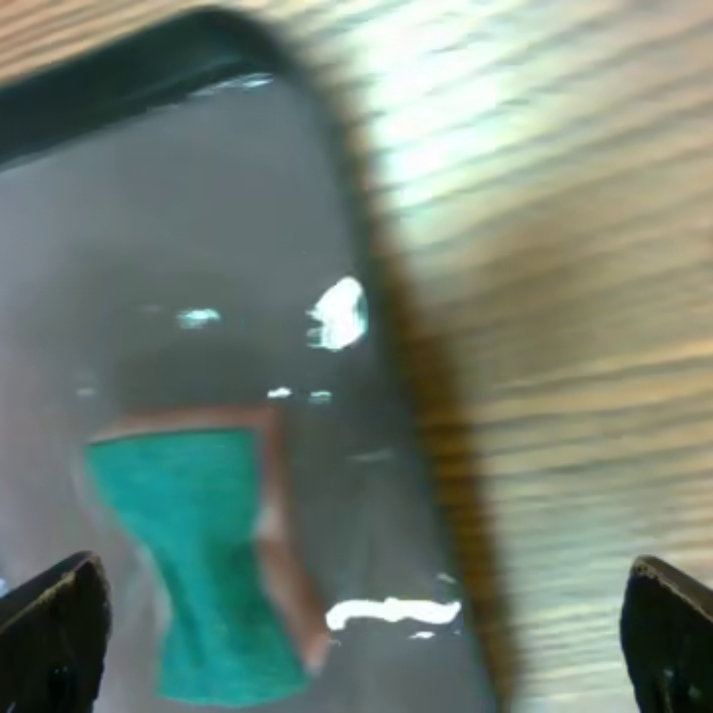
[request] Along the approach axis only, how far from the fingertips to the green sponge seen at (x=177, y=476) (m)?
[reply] 0.08
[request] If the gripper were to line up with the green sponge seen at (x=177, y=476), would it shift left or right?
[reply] left
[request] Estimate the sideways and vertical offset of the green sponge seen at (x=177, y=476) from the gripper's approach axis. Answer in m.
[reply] 0.06 to the left, 0.04 down
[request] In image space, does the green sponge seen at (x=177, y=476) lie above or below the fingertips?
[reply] above
